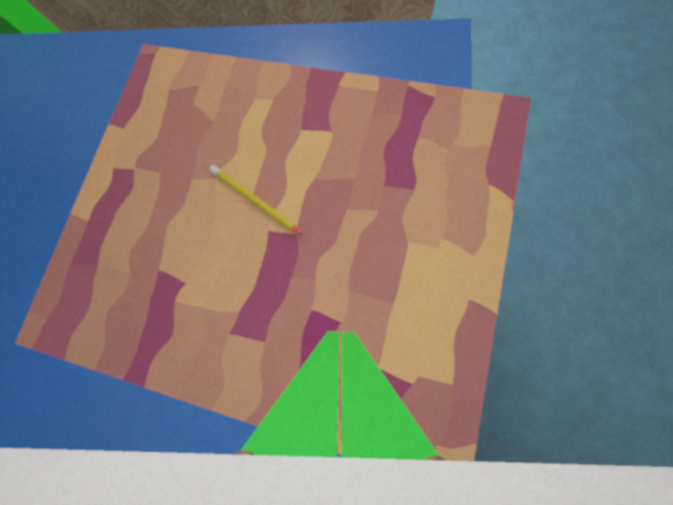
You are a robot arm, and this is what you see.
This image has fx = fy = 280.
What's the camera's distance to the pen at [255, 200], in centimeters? 26.4
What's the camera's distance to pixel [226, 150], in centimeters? 28.6
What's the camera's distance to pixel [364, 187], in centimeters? 26.3
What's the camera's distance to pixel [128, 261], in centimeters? 27.3
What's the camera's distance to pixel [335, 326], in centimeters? 24.2
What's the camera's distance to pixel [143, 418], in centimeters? 24.4
